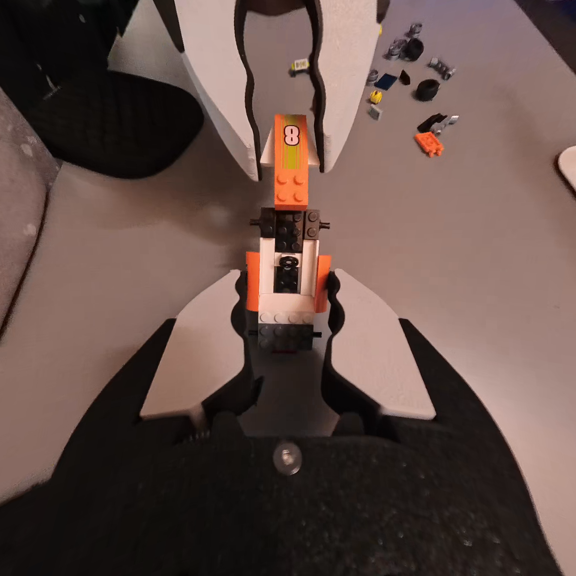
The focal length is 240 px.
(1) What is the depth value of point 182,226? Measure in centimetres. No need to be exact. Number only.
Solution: 21
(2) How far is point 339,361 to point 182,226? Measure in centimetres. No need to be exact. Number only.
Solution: 19
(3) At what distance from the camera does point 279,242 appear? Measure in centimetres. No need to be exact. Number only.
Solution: 13
